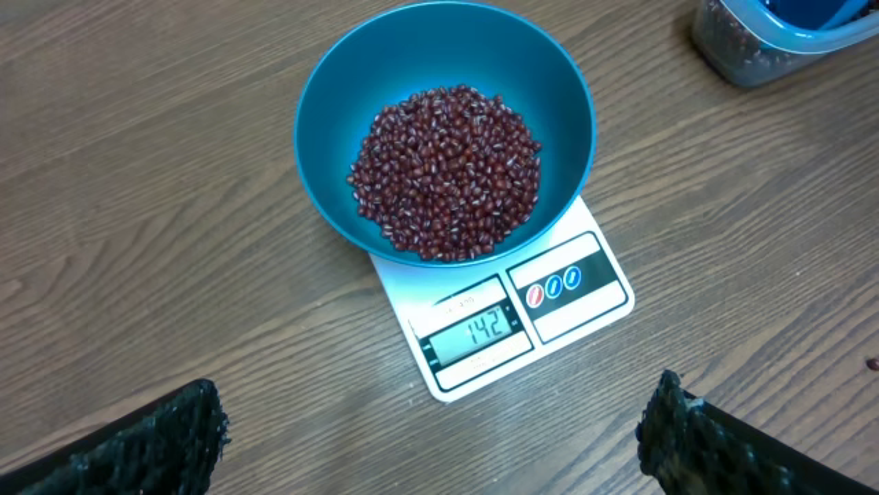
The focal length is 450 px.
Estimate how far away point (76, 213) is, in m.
0.349
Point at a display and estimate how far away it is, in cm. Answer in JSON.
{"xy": [484, 329], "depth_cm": 29.6}
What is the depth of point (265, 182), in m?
0.352
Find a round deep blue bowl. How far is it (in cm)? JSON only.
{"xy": [437, 43], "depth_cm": 29.2}
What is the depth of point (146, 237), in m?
0.341
